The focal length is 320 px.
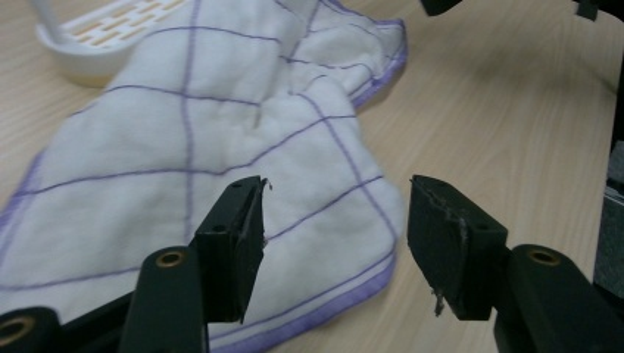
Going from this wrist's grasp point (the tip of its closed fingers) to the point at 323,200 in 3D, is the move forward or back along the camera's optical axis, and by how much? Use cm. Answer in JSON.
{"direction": "forward", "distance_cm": 5.4}

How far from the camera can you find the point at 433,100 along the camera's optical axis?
24.0 centimetres

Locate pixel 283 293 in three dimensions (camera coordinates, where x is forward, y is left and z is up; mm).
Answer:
(145, 13, -53)

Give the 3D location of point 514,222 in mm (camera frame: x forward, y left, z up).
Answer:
(183, -117, -27)

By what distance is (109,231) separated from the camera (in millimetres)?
152

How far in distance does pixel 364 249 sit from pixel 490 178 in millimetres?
104

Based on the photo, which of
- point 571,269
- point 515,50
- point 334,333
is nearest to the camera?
point 571,269

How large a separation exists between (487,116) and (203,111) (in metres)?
0.200

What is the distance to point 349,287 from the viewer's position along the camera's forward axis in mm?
145

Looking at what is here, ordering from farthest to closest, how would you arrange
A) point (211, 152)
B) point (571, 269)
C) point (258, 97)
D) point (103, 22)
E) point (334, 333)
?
point (103, 22) → point (258, 97) → point (211, 152) → point (334, 333) → point (571, 269)

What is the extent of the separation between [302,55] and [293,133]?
8.4 centimetres

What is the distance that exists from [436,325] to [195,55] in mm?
186

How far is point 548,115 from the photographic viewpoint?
0.809 ft

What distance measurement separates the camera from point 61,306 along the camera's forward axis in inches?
5.17

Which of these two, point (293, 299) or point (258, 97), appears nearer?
point (293, 299)

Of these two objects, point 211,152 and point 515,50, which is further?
point 515,50

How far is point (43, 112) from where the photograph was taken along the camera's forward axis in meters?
0.191

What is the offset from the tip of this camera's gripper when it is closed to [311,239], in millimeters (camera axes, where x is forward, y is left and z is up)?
(47, 10, -24)

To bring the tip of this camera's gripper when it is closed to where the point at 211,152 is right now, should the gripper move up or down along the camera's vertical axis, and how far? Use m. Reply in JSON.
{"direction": "up", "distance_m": 0.021}

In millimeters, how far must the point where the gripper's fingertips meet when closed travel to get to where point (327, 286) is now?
55

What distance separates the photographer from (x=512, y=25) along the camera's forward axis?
1.079 feet

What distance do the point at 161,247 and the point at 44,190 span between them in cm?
6.9

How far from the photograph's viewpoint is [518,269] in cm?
6.1

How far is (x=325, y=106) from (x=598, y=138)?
0.694 feet

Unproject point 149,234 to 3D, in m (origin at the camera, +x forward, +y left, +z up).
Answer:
(0.154, 0.079, -0.028)

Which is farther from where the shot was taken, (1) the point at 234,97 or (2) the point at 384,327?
(1) the point at 234,97

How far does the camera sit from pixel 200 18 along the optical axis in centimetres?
18.6
